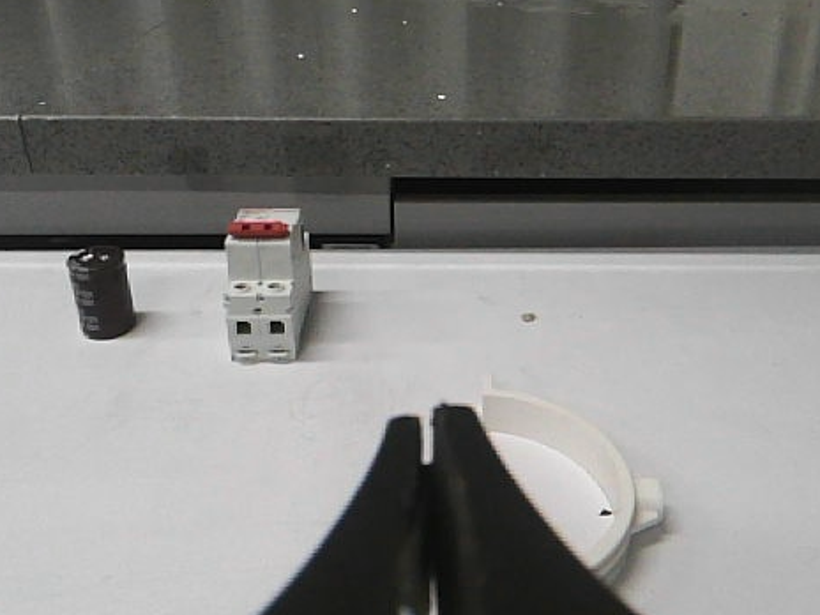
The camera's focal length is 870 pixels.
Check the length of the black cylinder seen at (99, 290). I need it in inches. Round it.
2 inches
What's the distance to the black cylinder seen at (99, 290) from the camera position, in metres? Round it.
0.48 metres
